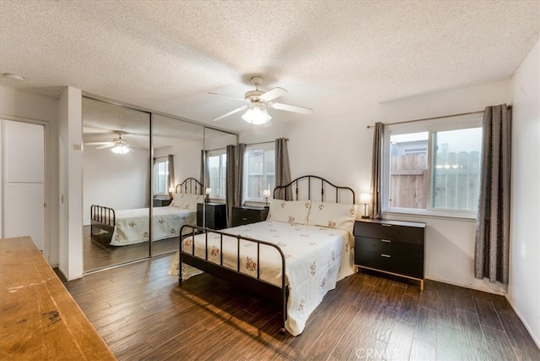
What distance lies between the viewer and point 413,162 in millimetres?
3506

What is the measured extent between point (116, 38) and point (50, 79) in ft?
5.10

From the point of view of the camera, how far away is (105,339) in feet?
6.45

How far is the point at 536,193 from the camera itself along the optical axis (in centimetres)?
211

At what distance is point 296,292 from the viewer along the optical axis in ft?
7.07

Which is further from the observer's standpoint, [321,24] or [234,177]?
[234,177]

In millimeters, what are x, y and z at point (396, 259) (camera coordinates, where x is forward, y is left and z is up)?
(3092, -1691, -1052)

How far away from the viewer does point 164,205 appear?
169 inches

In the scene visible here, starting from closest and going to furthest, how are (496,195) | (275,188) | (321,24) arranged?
(321,24)
(496,195)
(275,188)

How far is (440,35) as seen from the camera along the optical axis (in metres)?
1.99

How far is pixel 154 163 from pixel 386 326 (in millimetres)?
4039

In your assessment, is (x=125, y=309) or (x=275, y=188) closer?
(x=125, y=309)

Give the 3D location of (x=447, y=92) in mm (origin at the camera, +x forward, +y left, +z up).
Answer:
(3182, -2451, 1211)

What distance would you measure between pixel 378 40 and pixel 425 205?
2.47 meters

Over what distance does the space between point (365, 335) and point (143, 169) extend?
12.9 feet

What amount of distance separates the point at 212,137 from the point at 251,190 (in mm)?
1512

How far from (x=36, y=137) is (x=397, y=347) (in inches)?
211

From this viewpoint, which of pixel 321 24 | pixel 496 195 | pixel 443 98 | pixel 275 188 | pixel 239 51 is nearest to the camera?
pixel 321 24

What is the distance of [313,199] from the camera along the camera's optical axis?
14.7ft

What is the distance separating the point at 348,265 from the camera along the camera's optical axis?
136 inches

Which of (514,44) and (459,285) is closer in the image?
(514,44)

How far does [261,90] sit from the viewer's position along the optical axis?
3080 mm

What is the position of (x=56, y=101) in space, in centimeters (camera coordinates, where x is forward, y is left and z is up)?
(352, 327, 121)
